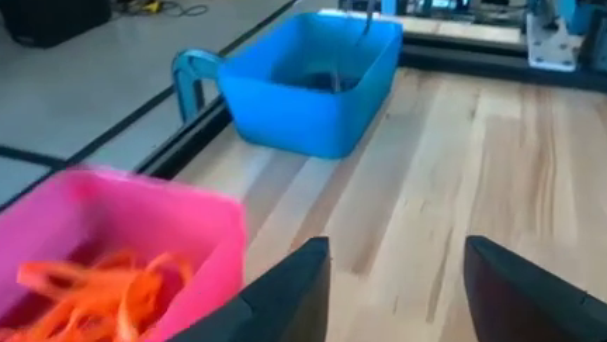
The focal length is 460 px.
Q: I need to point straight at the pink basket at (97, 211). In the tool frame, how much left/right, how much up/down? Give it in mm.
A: It's 177 mm to the left and 61 mm down in the gripper's frame.
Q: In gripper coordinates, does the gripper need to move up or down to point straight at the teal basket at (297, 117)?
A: In the tool frame, pointing straight at the teal basket at (297, 117) requires the gripper to move down.
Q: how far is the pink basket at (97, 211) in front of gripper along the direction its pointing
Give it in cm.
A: About 16.4 cm, forward only.
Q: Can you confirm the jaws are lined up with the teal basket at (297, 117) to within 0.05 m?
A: no
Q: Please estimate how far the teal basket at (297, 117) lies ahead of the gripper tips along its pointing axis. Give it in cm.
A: 28.0 cm more.
